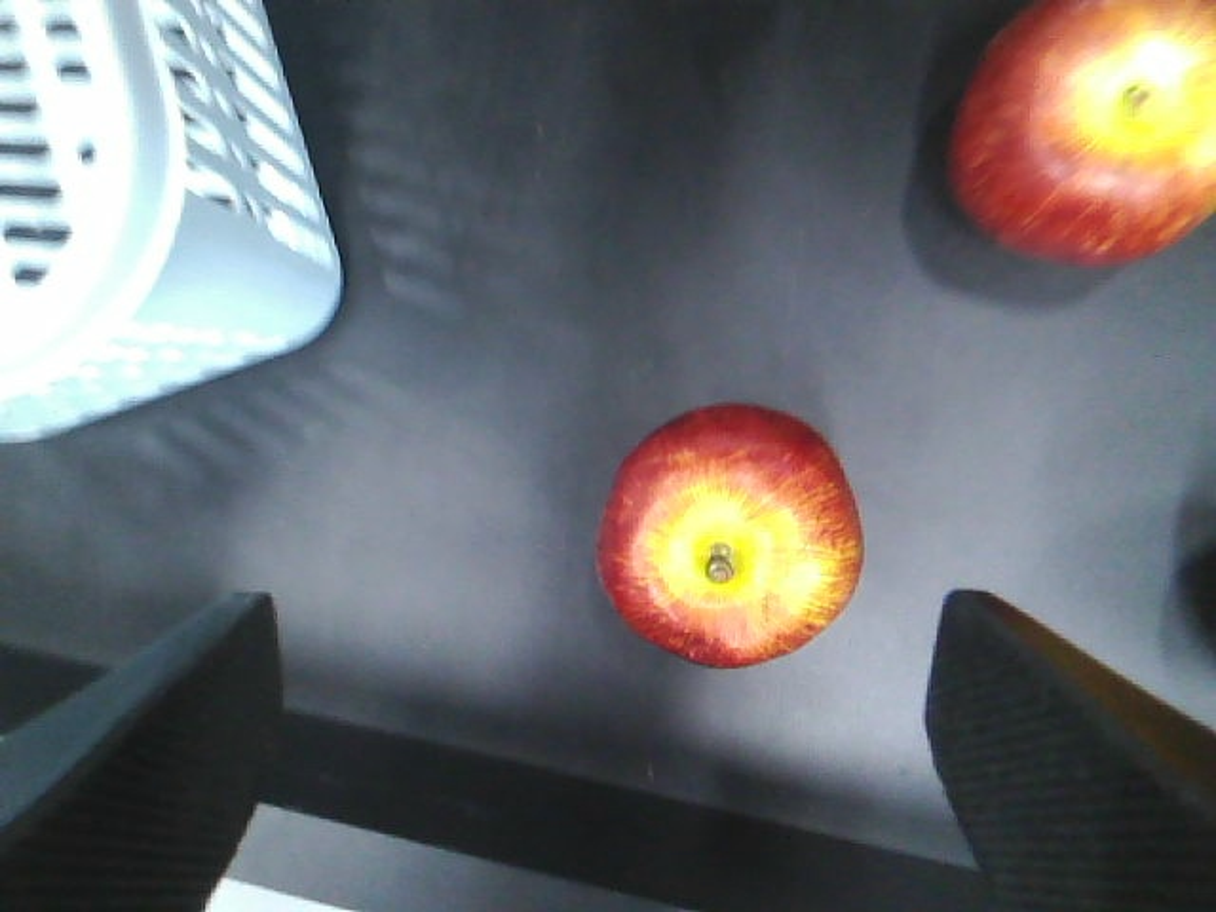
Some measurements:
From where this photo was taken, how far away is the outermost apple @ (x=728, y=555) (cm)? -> 24.1 centimeters
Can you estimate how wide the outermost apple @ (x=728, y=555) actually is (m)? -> 0.070 meters
